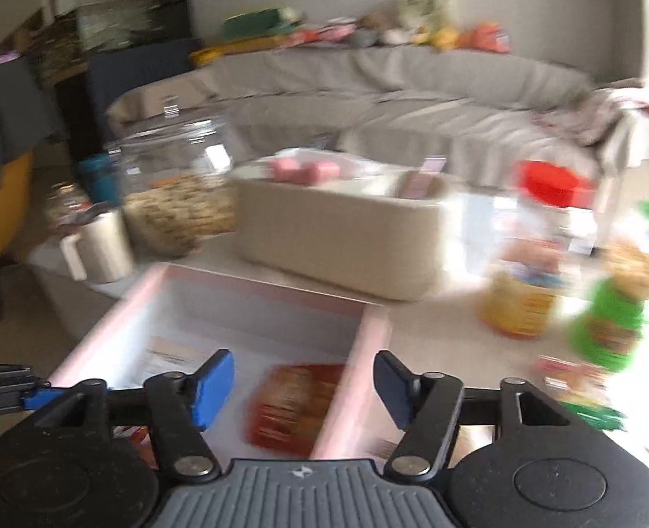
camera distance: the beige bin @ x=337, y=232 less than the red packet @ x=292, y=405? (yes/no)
No
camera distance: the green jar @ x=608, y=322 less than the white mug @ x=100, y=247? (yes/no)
Yes
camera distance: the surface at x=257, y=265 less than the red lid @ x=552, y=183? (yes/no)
No
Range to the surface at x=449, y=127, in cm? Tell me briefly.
The surface at x=449, y=127 appears at a camera distance of 126.1 cm.
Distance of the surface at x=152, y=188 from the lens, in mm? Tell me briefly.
From where the picture was taken, the surface at x=152, y=188 is about 647 mm away.
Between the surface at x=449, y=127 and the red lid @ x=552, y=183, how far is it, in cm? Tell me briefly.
The estimated distance from the surface at x=449, y=127 to the red lid @ x=552, y=183 is 114.9 cm.
